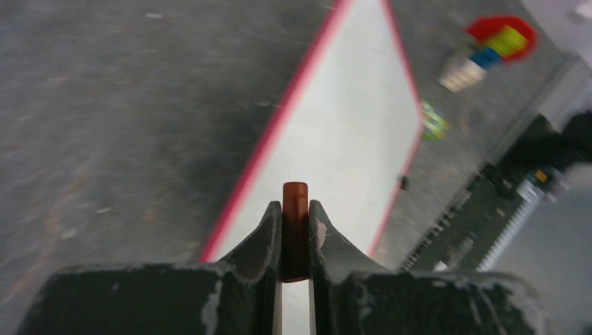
Is it pixel column 209, row 192 or the reddish-brown marker cap near column 294, row 231 that's farther from the camera?
Pixel column 209, row 192 is more distant.

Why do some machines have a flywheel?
A flywheel stores rotational energy and helps keep the machine's speed steady.

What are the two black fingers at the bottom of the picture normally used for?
They are normally used for gripping and holding objects.

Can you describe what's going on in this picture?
A black two-fingered gripper holds a reddish-brown piece above a white panel with pinkish-red edges on a mottled grey surface, with blurry colourful items and a dark and grey object off to the right.

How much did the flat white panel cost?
I can't tell what it cost, because nothing in the photo shows its price.

